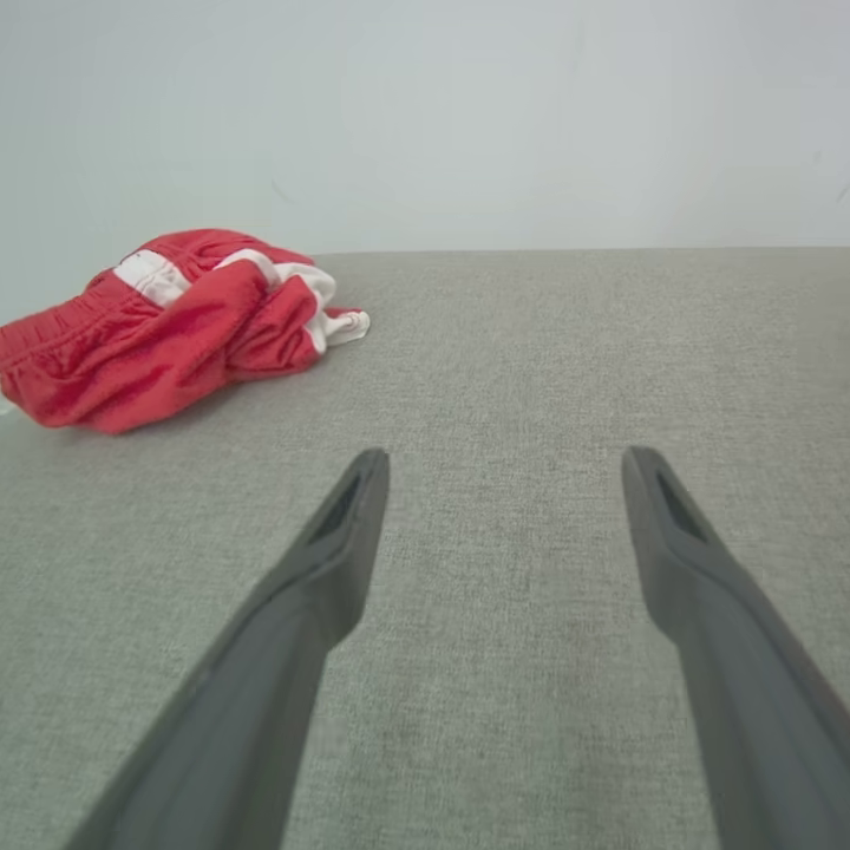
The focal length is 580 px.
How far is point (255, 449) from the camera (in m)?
0.26
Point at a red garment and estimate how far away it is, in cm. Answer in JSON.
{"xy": [201, 316], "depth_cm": 26.4}
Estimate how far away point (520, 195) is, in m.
0.58
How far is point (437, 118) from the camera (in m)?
0.54
